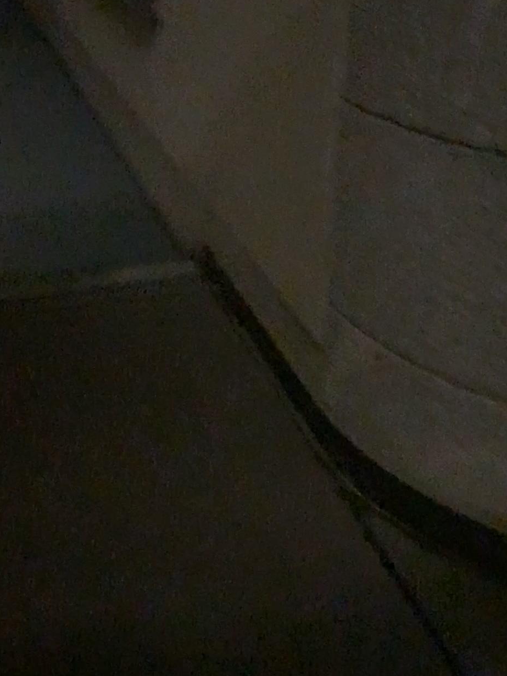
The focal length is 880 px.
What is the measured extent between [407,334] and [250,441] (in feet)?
2.14

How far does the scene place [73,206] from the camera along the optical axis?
12.1ft

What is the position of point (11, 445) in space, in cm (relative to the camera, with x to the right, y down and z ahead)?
(-64, 28, 235)

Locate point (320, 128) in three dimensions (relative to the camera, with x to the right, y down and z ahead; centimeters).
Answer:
(15, -48, 197)

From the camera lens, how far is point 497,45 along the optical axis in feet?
4.88

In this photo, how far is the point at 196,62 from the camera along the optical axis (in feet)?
9.28

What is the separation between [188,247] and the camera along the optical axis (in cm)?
329

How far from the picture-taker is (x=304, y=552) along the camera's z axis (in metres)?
2.03

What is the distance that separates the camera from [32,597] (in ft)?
6.31

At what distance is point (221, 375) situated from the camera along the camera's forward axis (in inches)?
104

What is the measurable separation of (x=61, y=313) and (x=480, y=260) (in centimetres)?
164

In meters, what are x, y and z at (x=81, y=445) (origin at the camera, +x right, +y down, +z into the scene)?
(-0.45, 0.28, 2.35)

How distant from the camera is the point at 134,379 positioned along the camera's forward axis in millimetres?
2612

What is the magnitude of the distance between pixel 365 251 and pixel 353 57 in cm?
42

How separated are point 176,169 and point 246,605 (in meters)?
1.88

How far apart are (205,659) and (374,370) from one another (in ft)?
2.32

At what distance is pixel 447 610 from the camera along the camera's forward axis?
6.17 feet

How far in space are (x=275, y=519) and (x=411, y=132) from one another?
0.97 meters
